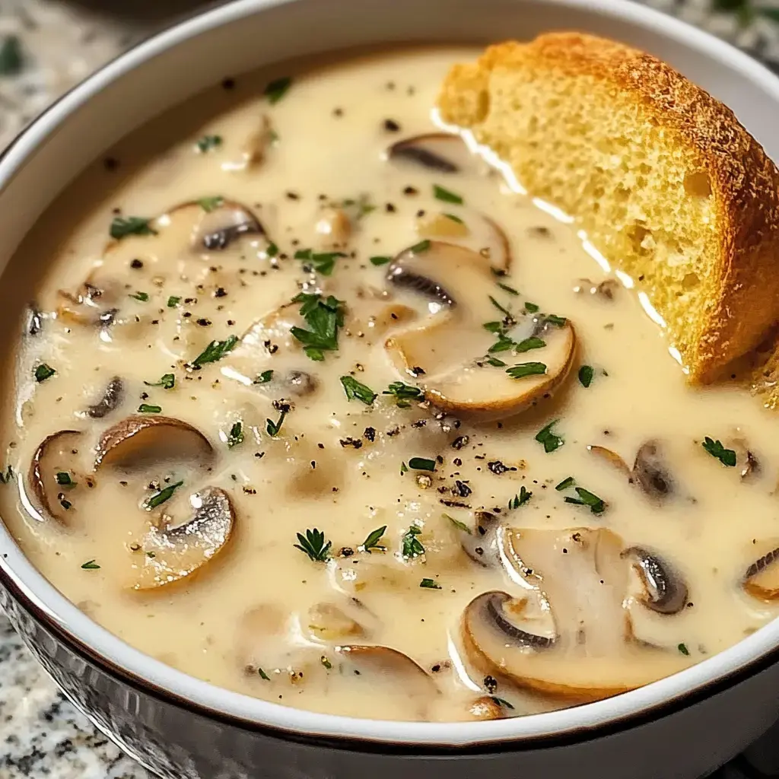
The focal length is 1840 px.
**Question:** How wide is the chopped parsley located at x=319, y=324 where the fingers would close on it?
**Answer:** 0.009 m

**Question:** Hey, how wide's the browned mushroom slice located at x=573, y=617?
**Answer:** 0.033 m

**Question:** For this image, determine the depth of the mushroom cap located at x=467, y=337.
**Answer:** 0.339 m

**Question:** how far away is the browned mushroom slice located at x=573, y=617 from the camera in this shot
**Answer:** 0.299 m

